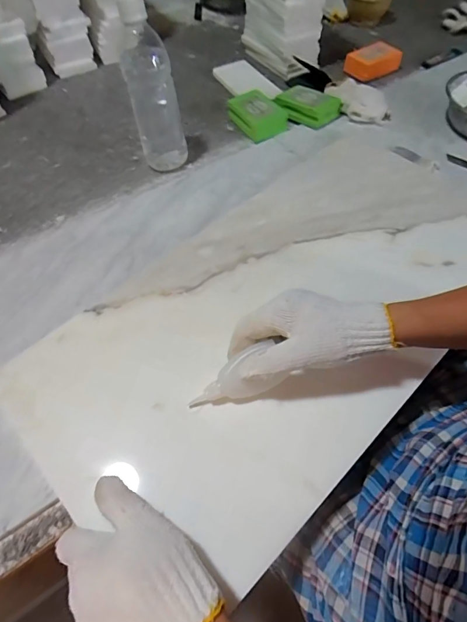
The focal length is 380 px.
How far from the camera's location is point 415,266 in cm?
46.0

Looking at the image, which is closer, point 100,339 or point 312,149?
point 100,339

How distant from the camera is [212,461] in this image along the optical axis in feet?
1.094

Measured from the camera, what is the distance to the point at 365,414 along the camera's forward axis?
14.16 inches

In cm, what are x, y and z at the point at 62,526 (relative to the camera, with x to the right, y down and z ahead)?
(-14.9, 18.8, 33.2)

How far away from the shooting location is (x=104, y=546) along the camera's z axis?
10.30 inches

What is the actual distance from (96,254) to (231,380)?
259 mm

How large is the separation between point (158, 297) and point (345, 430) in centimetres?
24.0

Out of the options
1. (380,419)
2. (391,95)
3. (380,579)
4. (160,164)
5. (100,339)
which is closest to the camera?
(380,579)

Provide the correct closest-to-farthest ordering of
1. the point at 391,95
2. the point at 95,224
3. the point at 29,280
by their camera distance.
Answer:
1. the point at 29,280
2. the point at 95,224
3. the point at 391,95

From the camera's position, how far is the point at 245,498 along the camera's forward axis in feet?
1.047

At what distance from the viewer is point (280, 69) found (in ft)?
2.459

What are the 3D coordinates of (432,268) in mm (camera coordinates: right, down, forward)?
(241, -52, 458)

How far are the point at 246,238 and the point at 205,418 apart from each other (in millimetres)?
232

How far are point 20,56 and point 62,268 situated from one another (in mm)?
486

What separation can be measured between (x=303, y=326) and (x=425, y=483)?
7.41 inches

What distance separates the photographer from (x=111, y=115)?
0.675 m

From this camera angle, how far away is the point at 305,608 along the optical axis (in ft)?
1.157

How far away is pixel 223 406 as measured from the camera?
36.2 centimetres

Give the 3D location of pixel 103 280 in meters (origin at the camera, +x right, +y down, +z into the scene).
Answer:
(-0.157, -0.037, 0.459)

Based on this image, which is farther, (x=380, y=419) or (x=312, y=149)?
(x=312, y=149)

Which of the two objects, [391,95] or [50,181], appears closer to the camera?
[50,181]

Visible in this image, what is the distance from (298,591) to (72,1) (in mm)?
957
